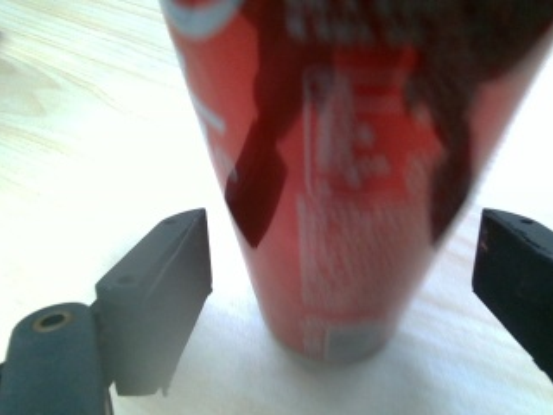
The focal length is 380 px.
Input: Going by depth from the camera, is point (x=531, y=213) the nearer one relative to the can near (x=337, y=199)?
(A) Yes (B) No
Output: B
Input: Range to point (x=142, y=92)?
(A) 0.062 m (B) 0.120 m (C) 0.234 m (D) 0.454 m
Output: C
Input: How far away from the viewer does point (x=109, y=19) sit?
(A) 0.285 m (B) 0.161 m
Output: A
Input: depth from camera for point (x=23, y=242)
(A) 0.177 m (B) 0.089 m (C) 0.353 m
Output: A
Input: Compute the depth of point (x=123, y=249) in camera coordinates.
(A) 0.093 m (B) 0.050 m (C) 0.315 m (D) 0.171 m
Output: D
